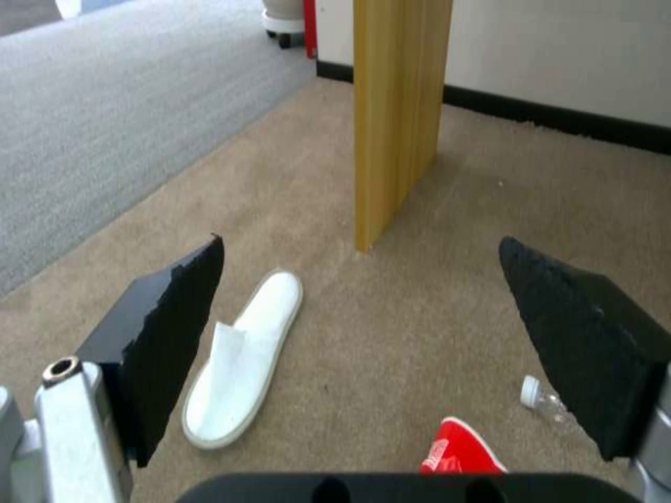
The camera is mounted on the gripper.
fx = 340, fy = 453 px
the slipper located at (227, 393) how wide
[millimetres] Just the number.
97

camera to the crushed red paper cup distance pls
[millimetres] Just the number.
397

